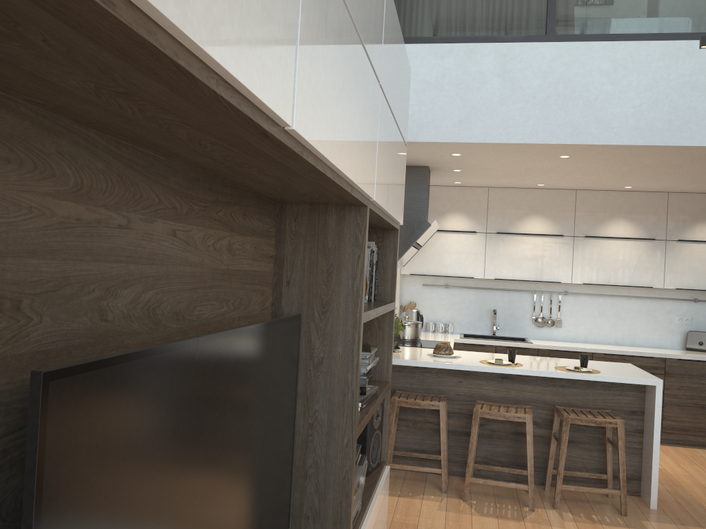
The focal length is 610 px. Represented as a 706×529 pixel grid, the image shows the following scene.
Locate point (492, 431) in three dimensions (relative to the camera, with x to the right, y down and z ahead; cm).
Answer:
(101, 121, 442)

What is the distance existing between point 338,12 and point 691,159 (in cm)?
396

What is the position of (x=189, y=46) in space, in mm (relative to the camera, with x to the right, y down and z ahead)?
(-185, -247, 692)

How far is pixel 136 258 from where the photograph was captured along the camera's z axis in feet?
3.97

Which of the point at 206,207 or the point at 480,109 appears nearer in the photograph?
the point at 206,207

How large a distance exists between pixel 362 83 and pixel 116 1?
47.8 inches

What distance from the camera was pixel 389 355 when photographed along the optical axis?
301 cm

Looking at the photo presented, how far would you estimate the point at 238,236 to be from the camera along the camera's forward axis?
1.75 m

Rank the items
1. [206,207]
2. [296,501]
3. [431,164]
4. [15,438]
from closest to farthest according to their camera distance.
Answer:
[15,438]
[206,207]
[296,501]
[431,164]

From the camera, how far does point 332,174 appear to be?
1.48 meters

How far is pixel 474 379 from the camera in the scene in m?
4.45

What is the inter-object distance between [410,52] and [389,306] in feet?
7.61

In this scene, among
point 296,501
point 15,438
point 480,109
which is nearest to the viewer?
point 15,438

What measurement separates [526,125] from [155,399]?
12.2 feet

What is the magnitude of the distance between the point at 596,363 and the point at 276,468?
361 cm

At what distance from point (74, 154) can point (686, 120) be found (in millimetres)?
4100

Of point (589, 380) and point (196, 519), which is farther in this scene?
point (589, 380)

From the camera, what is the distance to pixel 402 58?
2.66m

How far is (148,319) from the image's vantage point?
1270 mm

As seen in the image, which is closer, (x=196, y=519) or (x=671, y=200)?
(x=196, y=519)

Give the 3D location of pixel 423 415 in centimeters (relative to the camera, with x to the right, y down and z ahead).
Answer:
(52, 111, 451)

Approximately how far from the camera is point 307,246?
6.79 feet

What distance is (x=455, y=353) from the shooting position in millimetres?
4714
